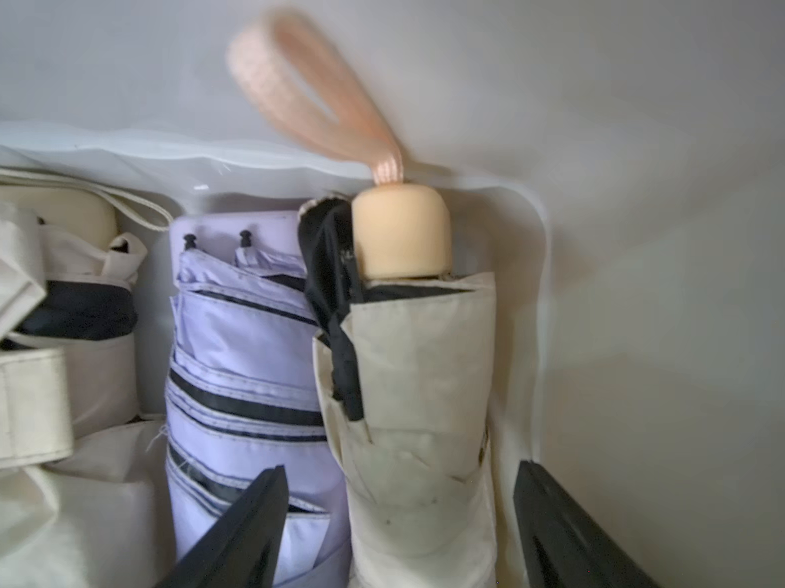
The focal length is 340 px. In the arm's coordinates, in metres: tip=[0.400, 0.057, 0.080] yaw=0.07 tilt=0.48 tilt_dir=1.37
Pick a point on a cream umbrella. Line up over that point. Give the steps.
Cream umbrella: at (421, 388)
Spot straight below the gripper: (400, 485)
Offset right in the picture ≈ 0.006 m
Offset up in the picture ≈ 0.026 m
Picture right, in the arm's axes = (cos(yaw), sin(yaw)) = (cos(0.07), sin(0.07)) = (0.998, 0.070)
Picture up, in the arm's axes = (-sin(yaw), cos(yaw)) = (-0.070, 0.998)
Move = offset right × picture right + offset up × picture up = 0.006 × (0.998, 0.070) + 0.026 × (-0.070, 0.998) = (0.004, 0.026) m
Goal = tip + move = (0.400, 0.057) + (0.004, 0.026) = (0.404, 0.083) m
Length of the move = √(0.004² + 0.026²) = 0.026 m
Lined up before moving (within 0.02 m)? 0.026 ≥ 0.02, so no
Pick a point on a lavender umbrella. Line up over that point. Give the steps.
Lavender umbrella: at (243, 363)
Spot straight below the gripper: (400, 485)
Offset right in the picture ≈ -0.048 m
Offset up in the picture ≈ 0.029 m
Picture right, in the arm's axes = (cos(yaw), sin(yaw)) = (cos(0.07), sin(0.07)) = (0.998, 0.070)
Picture up, in the arm's axes = (-sin(yaw), cos(yaw)) = (-0.070, 0.998)
Move = offset right × picture right + offset up × picture up = -0.048 × (0.998, 0.070) + 0.029 × (-0.070, 0.998) = (-0.050, 0.026) m
Goal = tip + move = (0.400, 0.057) + (-0.050, 0.026) = (0.350, 0.083) m
Length of the move = √((-0.050)² + 0.026²) = 0.056 m
Lined up before moving (within 0.02 m)? 0.056 ≥ 0.02, so no
